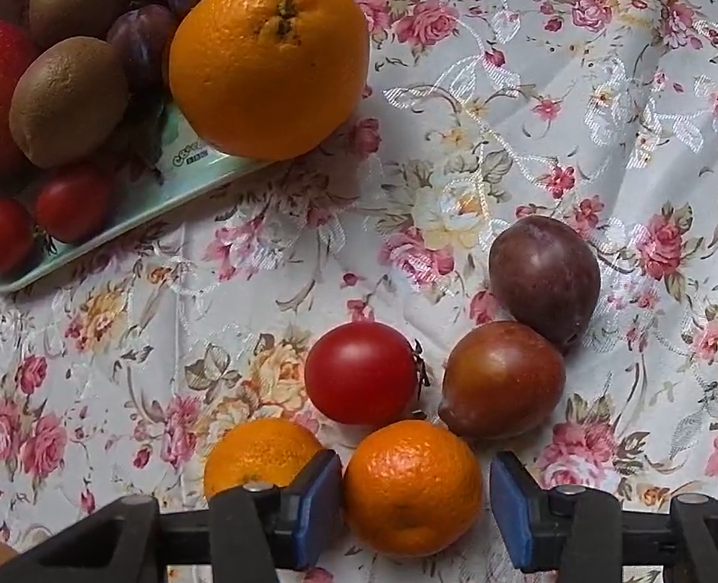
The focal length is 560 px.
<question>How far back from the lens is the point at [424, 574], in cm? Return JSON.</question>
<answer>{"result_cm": 16.7}</answer>
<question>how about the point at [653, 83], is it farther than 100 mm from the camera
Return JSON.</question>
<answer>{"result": true}</answer>
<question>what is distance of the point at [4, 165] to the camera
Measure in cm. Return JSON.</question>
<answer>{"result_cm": 21.0}</answer>
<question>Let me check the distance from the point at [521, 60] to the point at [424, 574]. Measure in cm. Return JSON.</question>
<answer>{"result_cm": 19.5}</answer>
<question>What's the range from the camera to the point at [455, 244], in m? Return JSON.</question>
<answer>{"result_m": 0.191}</answer>
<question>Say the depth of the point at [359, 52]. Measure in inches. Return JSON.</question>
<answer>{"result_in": 6.4}</answer>
